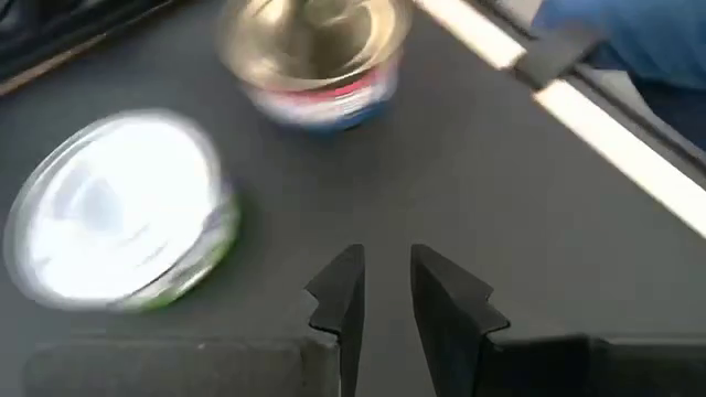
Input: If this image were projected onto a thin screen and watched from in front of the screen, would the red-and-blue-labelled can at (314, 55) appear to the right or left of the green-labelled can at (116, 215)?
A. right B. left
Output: A. right
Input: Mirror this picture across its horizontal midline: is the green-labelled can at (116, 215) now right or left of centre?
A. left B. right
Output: A. left
